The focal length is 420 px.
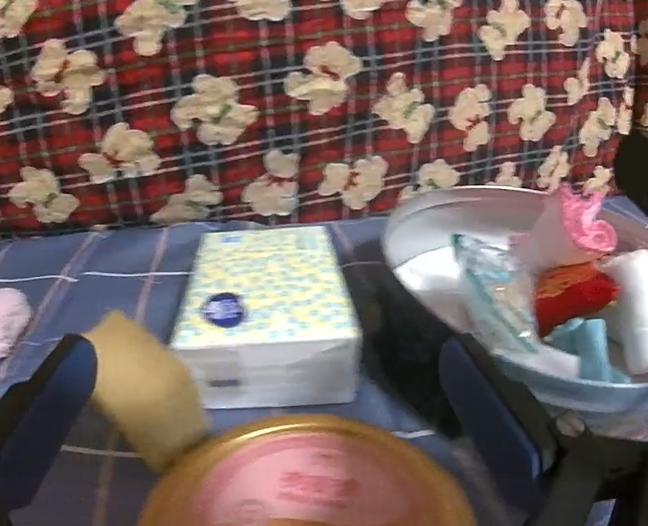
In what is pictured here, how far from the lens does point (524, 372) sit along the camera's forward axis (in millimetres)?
158

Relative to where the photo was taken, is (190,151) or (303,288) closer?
(303,288)

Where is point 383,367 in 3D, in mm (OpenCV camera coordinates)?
(37, 64, 249)

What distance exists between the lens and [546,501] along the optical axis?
0.183 feet

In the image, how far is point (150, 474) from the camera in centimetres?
17.3

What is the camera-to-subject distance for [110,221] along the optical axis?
1.289 feet

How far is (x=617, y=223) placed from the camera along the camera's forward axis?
0.318 m

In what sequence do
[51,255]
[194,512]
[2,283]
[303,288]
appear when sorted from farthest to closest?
[51,255] > [2,283] > [303,288] > [194,512]

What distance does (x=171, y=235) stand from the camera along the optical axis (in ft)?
1.285

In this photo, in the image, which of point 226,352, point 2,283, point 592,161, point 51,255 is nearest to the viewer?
point 226,352

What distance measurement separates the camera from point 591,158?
0.516 metres

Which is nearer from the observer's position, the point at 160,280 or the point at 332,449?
the point at 332,449

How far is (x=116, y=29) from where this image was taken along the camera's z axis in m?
0.288

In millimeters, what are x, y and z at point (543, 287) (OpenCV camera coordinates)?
(153, 20, 258)

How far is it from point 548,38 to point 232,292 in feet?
1.597

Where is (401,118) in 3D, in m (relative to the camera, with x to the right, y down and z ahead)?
(0.088, -0.154, 0.427)

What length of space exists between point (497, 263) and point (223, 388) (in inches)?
7.16

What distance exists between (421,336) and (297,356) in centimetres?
6.2

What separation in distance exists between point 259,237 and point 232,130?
0.482 ft

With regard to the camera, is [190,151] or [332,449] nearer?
[332,449]

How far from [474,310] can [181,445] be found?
6.78 inches

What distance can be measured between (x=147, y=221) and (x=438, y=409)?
340 millimetres

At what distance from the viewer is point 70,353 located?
8.8cm
